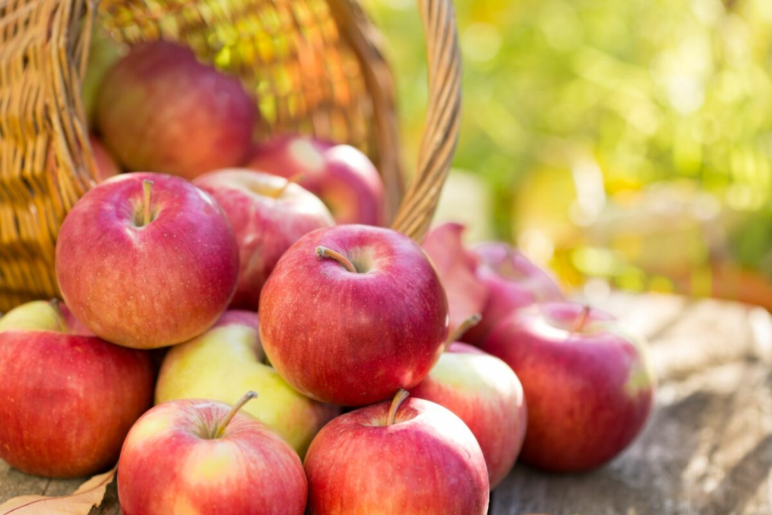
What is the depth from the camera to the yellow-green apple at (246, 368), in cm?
84.4
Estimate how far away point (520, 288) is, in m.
1.004
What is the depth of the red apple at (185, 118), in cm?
99.6
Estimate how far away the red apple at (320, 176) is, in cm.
100.9
